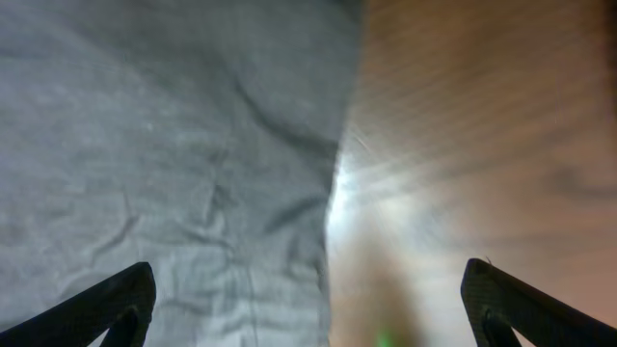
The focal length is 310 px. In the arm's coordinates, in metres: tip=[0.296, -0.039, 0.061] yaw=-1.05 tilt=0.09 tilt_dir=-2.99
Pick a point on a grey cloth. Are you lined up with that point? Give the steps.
Grey cloth: pixel (174, 97)
Spot straight below the gripper: (311, 169)
Error right in the picture: about -0.062 m
Error up in the picture: about 0.036 m
Picture right, in the arm's axes = (cos(yaw), sin(yaw)) = (cos(-1.05), sin(-1.05)) = (0.498, -0.867)
Picture up, in the arm's axes = (-sin(yaw), cos(yaw)) = (0.867, 0.498)
Move = error right * picture right + error up * picture up = -0.062 * (0.498, -0.867) + 0.036 * (0.867, 0.498) = (0.000, 0.072) m
Goal = tip + move = (0.296, -0.039) + (0.000, 0.072) = (0.296, 0.033) m
Length of the move = sqrt(0.000^2 + 0.072^2) = 0.072 m
Lined up (within 0.02 m)? 0.072 >= 0.02, so no
